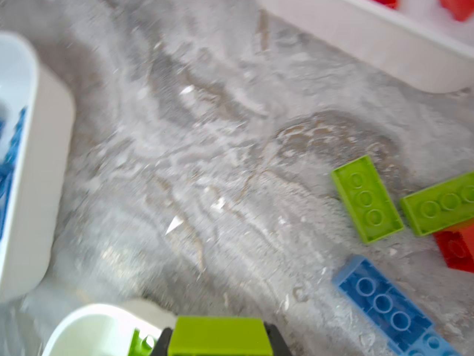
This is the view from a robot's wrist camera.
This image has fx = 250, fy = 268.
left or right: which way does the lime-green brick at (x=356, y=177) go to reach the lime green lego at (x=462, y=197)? right
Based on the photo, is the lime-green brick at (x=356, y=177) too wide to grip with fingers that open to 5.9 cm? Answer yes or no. no
